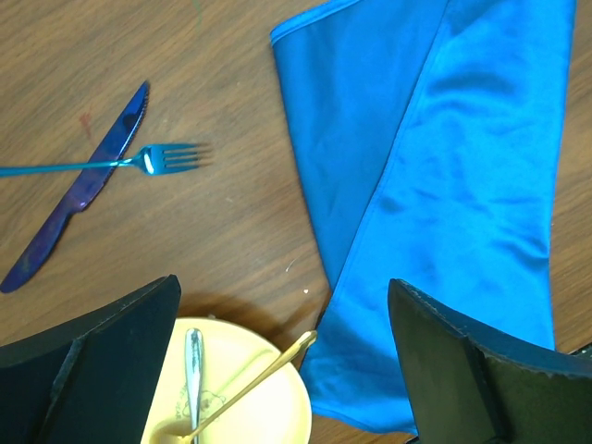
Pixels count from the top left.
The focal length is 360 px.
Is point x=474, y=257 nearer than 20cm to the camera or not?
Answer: No
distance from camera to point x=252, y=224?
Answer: 30.5cm
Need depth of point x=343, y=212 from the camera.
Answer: 30.4cm
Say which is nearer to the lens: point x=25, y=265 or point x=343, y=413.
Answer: Point x=25, y=265
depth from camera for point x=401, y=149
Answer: 29.4cm
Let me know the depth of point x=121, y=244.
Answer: 30.4cm
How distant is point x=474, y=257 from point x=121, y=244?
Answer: 30.5cm
